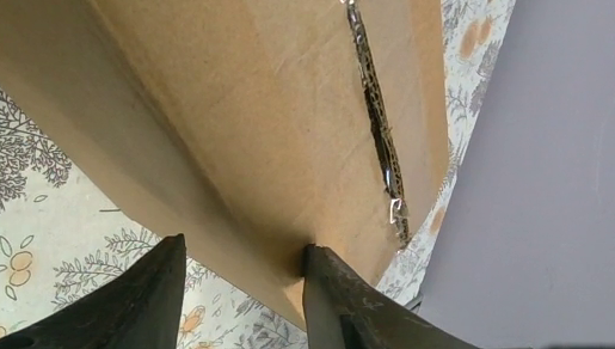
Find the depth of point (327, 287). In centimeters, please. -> 10.8 cm.
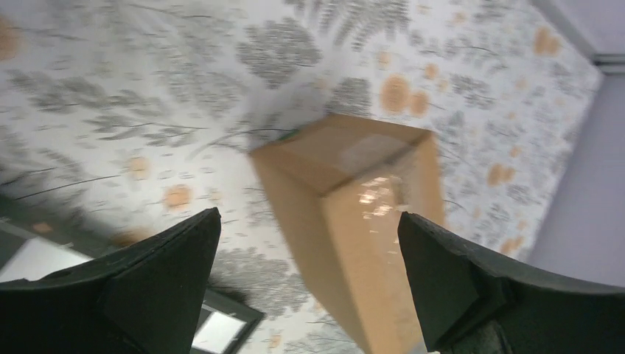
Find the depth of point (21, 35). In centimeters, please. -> 18.1 cm.
